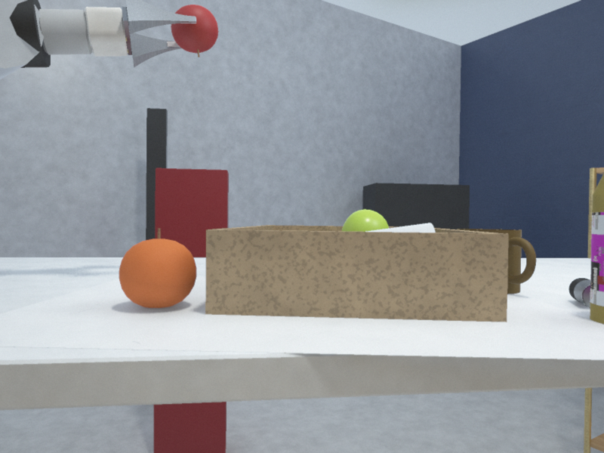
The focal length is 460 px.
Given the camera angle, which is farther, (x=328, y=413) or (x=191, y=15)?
(x=328, y=413)

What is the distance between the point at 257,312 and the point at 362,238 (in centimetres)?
11.2

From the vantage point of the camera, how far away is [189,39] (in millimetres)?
609

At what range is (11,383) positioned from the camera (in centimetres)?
26.9

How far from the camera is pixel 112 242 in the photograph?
2552 mm

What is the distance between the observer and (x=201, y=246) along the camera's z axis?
170.6cm

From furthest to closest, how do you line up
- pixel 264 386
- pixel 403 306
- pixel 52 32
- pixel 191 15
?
1. pixel 191 15
2. pixel 52 32
3. pixel 403 306
4. pixel 264 386

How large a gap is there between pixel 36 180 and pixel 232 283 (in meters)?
2.362

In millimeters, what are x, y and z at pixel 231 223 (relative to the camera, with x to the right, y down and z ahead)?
(-454, -17, 2933)

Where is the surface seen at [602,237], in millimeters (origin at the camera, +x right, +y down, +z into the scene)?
(254, 9, 385)

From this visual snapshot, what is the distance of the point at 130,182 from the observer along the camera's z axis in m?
2.595

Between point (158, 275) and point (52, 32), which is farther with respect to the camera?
point (52, 32)

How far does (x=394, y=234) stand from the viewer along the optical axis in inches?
15.44

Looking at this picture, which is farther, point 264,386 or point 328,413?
point 328,413

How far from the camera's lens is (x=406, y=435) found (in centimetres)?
196.3

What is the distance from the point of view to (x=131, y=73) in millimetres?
2589

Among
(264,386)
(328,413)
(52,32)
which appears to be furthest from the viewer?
(328,413)

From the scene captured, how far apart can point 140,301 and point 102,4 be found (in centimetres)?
263.2

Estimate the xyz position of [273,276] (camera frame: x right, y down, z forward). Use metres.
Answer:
(-0.025, 0.044, 0.399)

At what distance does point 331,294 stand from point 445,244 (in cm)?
10.6

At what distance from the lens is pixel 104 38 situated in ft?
1.870

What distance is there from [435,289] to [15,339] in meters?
0.322

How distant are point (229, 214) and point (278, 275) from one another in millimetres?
2566
